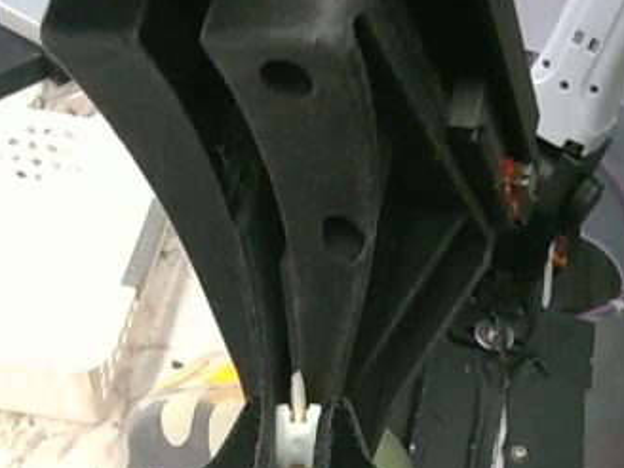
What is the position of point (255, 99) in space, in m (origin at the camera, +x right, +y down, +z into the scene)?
(-0.008, -0.020, 0.114)

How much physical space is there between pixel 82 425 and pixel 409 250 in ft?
1.255

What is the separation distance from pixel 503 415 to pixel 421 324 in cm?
37.5

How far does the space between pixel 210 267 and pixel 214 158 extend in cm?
2.6

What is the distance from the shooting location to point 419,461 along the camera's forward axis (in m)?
0.492

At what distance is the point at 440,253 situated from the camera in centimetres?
16.5

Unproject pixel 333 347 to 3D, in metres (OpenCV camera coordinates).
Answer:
(0.004, 0.022, 0.144)

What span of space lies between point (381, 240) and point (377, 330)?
0.065 feet

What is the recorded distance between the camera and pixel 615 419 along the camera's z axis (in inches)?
20.81

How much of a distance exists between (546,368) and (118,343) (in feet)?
1.033

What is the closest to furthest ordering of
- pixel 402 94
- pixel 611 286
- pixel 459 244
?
pixel 402 94 → pixel 459 244 → pixel 611 286

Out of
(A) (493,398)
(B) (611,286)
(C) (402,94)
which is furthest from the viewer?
(B) (611,286)

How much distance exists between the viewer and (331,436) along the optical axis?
0.384 ft

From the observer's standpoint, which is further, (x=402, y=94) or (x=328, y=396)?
(x=328, y=396)

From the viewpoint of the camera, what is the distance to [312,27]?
101mm

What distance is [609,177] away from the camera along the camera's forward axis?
71.3cm

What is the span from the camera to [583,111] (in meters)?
0.477

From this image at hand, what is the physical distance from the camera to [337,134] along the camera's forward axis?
0.373 ft

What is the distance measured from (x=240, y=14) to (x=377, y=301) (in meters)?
0.077

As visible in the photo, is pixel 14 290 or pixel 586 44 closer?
pixel 586 44

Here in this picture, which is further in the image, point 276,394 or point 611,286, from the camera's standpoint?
point 611,286

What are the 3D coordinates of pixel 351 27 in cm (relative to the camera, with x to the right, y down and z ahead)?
(0.5, -2.7, 10.3)

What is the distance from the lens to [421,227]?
6.48 inches
